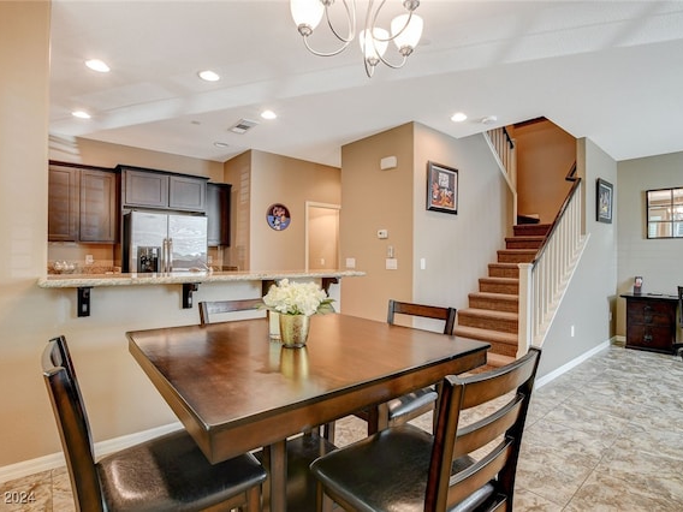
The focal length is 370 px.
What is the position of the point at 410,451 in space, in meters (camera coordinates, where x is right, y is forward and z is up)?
(0.24, 1.27, -0.67)

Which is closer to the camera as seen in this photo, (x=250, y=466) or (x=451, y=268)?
(x=250, y=466)

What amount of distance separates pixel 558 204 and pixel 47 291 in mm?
6687

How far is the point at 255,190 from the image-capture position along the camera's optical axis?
530 centimetres

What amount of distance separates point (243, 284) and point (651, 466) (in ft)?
9.51

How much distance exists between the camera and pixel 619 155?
5186 millimetres

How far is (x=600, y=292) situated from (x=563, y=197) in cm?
182

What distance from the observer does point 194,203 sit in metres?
5.52

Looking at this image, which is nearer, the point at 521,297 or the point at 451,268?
the point at 521,297

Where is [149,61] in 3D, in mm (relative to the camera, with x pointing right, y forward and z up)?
(-1439, 2822, 1460)

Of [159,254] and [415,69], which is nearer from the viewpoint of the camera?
[415,69]

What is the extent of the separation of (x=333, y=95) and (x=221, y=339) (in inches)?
98.6

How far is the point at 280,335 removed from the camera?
1567 mm

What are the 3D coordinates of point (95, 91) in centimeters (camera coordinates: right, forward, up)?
(-220, 338, 147)

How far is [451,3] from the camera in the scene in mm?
2091

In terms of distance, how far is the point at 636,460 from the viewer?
7.43ft

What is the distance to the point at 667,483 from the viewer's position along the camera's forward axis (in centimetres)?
203

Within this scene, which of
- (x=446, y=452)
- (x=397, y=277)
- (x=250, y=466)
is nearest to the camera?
(x=446, y=452)

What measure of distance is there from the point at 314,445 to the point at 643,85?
3817mm

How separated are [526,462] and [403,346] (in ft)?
4.77

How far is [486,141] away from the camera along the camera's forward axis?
5005 mm

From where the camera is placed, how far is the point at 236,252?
5707mm

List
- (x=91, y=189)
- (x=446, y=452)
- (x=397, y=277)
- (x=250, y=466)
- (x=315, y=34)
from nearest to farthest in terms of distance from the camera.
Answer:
(x=446, y=452) < (x=250, y=466) < (x=315, y=34) < (x=397, y=277) < (x=91, y=189)
